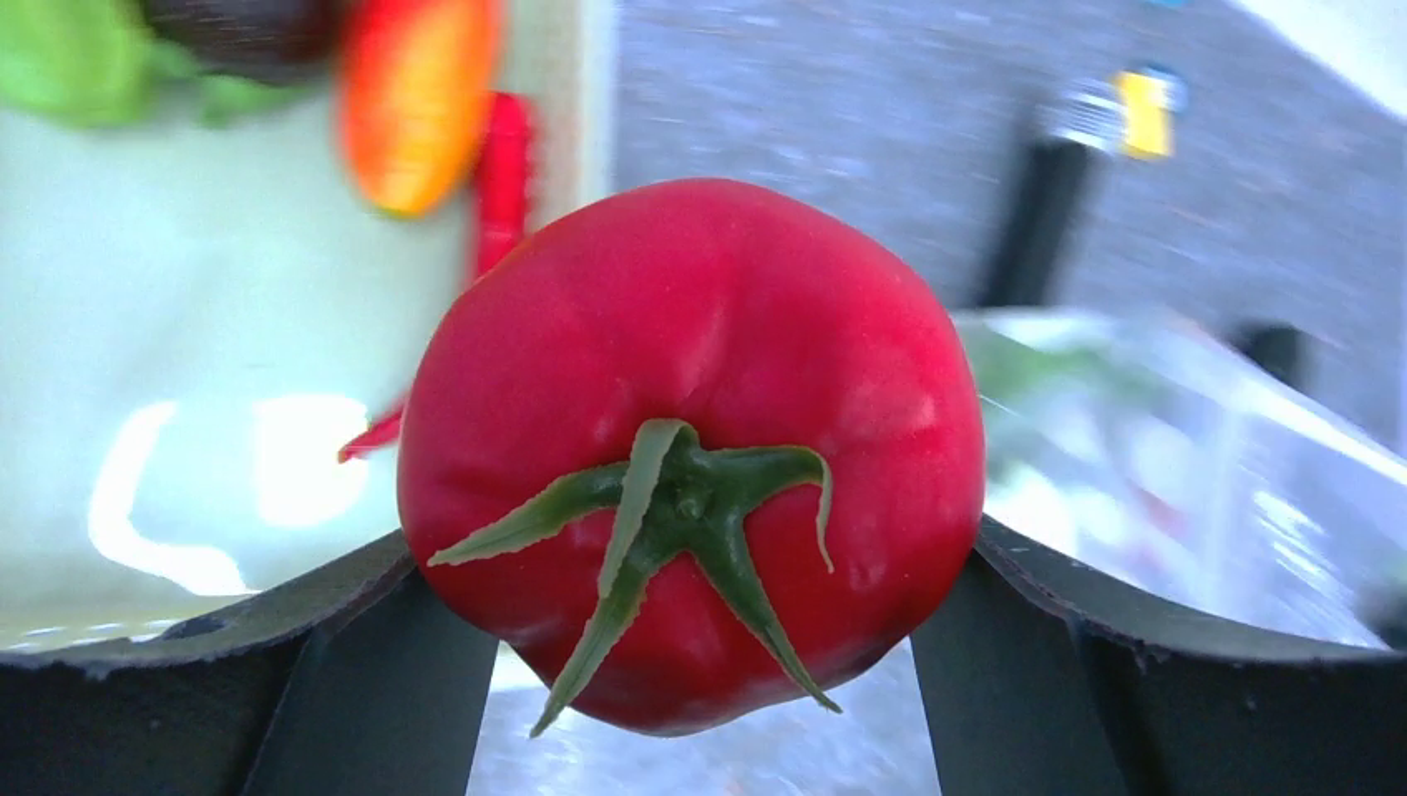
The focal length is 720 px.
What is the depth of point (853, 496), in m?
0.08
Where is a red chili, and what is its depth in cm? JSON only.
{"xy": [505, 161], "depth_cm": 27.4}
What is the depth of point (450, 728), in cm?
10.1
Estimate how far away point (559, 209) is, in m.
0.27
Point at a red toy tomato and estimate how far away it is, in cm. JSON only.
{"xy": [696, 364], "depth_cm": 8.3}
